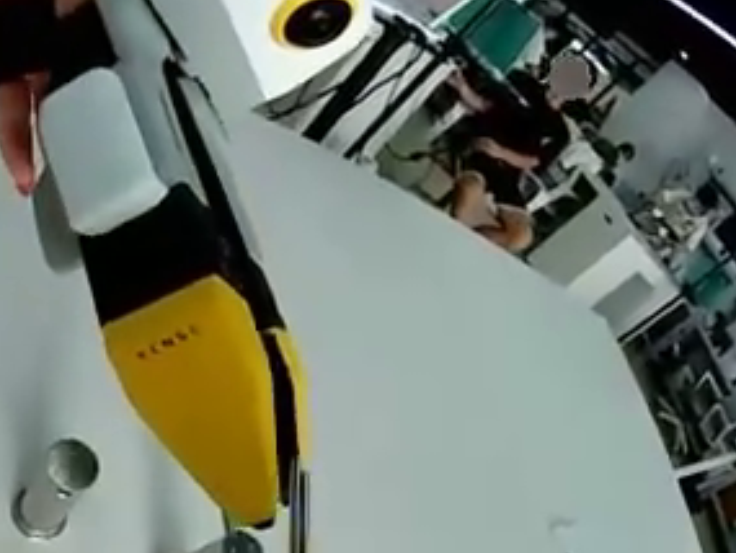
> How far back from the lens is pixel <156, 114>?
approx. 106 millimeters
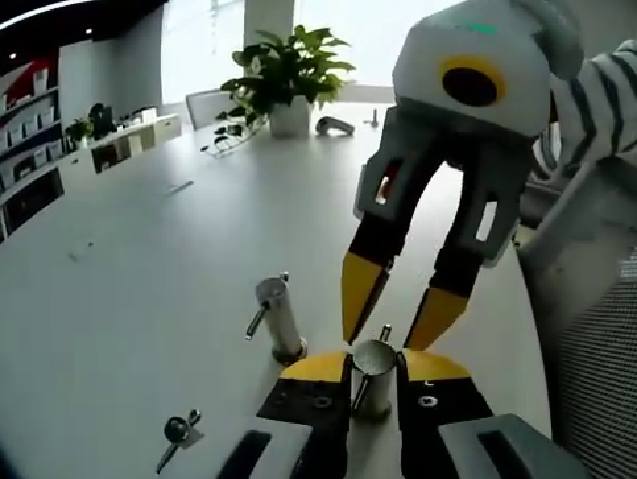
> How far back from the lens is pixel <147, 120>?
approx. 2906 millimeters
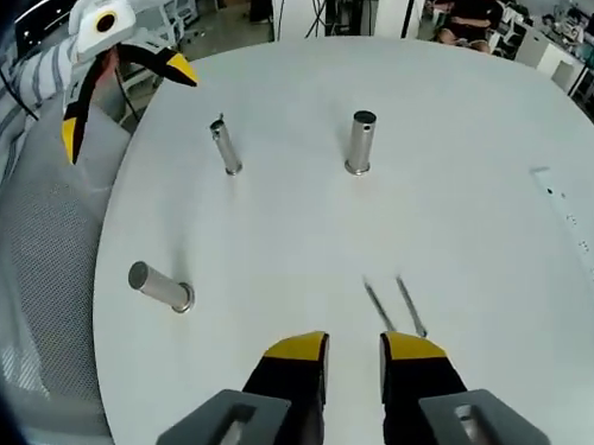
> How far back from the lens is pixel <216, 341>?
approx. 177 millimeters
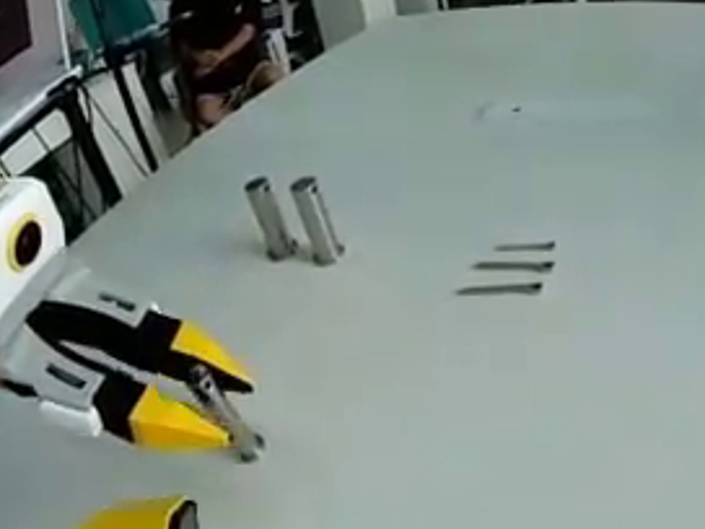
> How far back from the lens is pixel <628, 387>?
approx. 245 millimeters
